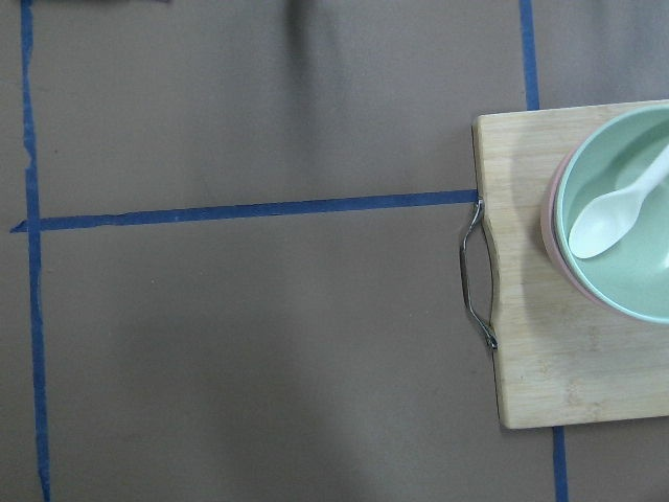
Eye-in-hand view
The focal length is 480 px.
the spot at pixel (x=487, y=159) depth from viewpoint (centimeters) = 37.0
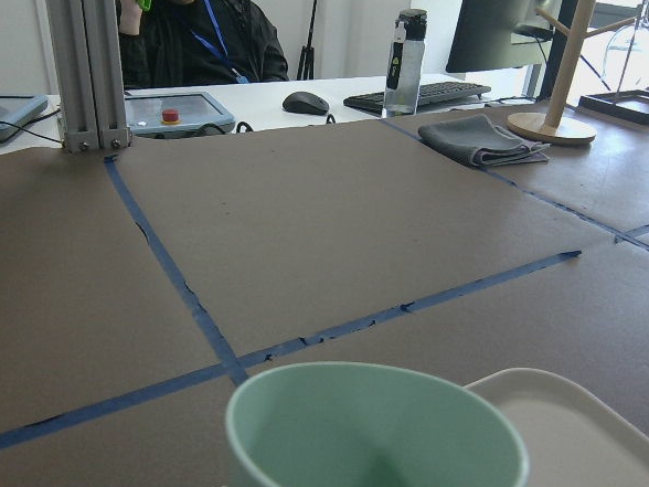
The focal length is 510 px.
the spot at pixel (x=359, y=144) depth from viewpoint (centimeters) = 67.5
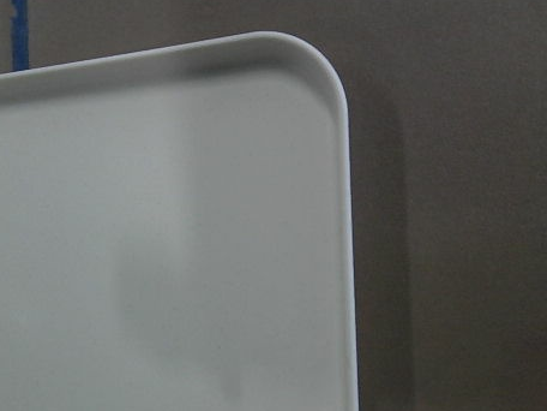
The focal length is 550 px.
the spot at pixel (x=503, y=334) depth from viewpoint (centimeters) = 19.0
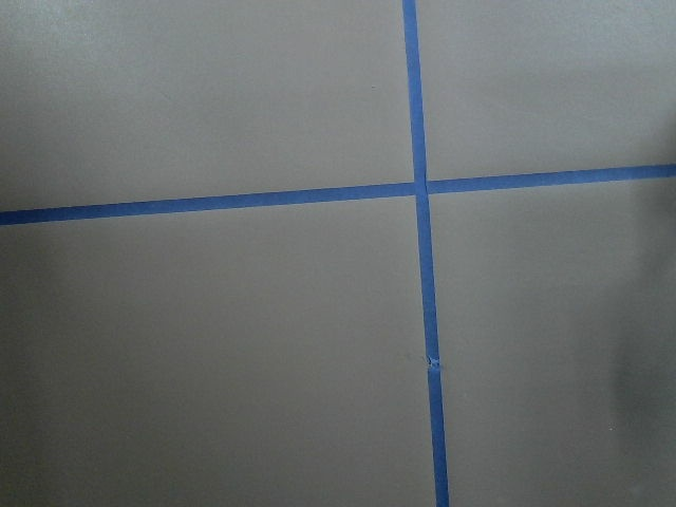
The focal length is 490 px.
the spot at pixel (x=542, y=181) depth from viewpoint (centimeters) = 37.5
